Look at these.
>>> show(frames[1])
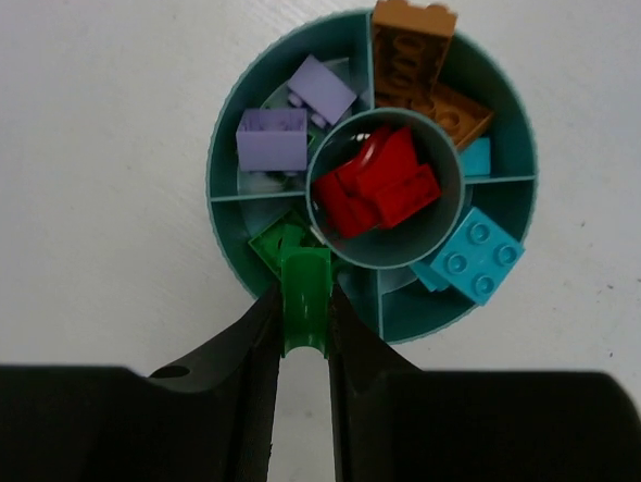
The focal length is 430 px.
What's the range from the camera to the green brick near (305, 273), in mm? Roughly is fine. Close to 138mm.
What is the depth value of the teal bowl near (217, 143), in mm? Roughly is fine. It's about 188mm away.
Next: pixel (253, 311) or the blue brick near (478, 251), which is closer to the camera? Pixel (253, 311) is closer to the camera.
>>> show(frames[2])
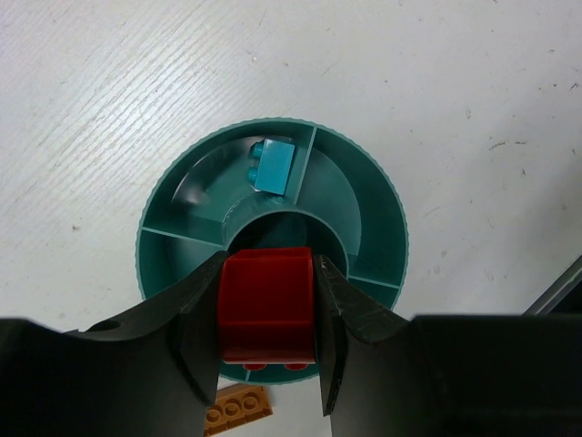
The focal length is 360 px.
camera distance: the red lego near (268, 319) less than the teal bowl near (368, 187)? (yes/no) Yes.
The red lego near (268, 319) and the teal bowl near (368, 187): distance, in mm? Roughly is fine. 135mm
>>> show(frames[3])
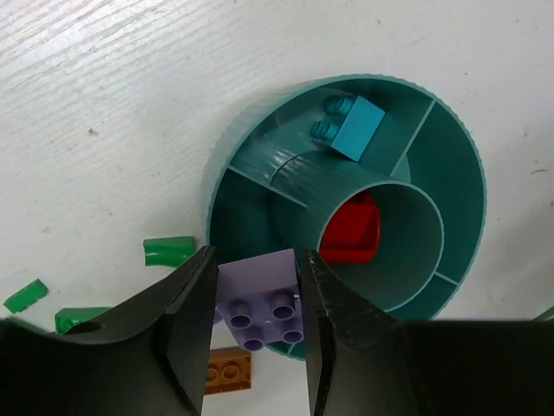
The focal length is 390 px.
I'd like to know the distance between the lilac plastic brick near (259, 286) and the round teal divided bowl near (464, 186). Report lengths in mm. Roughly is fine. My estimate is 139mm.
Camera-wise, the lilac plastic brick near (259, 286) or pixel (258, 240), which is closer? It looks like the lilac plastic brick near (259, 286) is nearer.
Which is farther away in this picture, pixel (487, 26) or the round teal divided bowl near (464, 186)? Looks like pixel (487, 26).
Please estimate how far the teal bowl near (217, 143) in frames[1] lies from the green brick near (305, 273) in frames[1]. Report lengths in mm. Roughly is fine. 84mm
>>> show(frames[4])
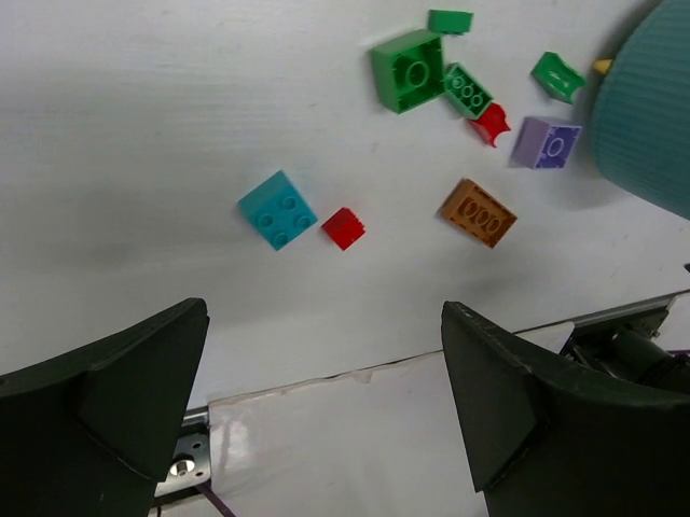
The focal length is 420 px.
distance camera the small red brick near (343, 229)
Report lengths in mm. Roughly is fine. Roughly 267mm.
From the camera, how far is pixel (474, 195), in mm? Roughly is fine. 307mm.
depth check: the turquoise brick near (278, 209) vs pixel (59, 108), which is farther The turquoise brick near (278, 209) lies farther out.
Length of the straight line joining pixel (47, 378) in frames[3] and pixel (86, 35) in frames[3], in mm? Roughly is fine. 233mm or so.
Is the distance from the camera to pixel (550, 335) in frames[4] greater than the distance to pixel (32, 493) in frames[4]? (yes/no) Yes.
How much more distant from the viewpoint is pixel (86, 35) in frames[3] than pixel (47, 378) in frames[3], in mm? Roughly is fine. Approximately 181mm.
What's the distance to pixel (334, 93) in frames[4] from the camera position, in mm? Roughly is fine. The camera is 231mm from pixel (334, 93) in frames[4].
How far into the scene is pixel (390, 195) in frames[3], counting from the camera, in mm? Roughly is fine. 196mm from the camera.
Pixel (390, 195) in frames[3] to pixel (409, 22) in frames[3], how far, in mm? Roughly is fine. Straight line: 145mm.
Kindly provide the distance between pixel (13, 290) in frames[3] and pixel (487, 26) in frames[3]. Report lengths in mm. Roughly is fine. It's about 376mm.
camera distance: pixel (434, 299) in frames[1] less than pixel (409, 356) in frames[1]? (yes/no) No.
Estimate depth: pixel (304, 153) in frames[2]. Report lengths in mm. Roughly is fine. Roughly 190mm.
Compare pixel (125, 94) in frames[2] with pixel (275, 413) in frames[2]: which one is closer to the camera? Looks like pixel (125, 94) in frames[2].
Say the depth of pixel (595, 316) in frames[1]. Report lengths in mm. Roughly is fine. Roughly 305mm.
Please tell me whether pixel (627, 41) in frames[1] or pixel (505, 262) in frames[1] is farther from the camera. Looks like pixel (627, 41) in frames[1].
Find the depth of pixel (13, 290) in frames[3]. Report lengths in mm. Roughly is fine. Its depth is about 251mm.
